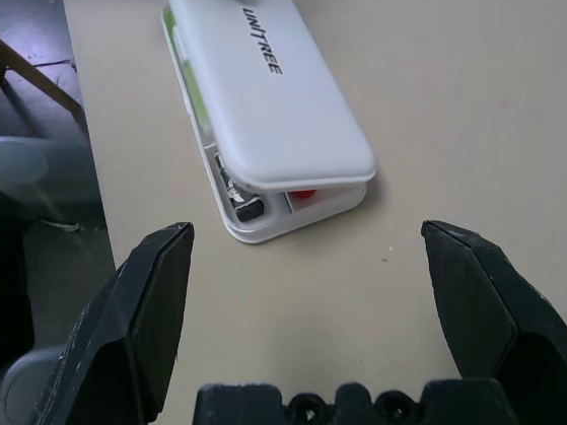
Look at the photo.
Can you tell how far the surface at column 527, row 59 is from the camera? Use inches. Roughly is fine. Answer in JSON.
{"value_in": 10}

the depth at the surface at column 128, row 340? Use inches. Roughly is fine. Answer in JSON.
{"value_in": 3}

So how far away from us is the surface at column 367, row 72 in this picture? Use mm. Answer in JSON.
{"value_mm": 265}

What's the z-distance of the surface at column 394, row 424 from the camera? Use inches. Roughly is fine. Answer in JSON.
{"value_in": 2}

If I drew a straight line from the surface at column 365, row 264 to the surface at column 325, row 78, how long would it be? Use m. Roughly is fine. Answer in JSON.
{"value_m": 0.12}

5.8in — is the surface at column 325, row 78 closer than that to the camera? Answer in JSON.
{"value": false}

